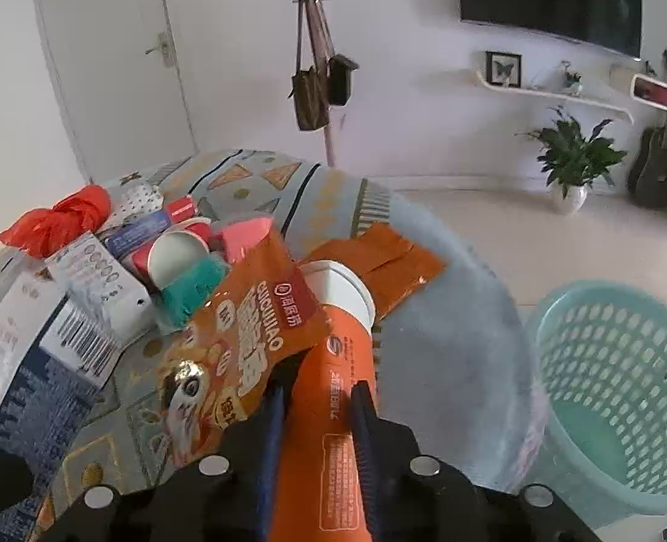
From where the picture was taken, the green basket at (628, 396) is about 1.2 feet away.
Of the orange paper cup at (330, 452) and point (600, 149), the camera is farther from point (600, 149).
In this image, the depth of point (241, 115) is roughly 5.9 feet.
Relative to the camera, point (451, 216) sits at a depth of 5.7 feet.
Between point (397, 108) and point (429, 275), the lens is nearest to point (429, 275).
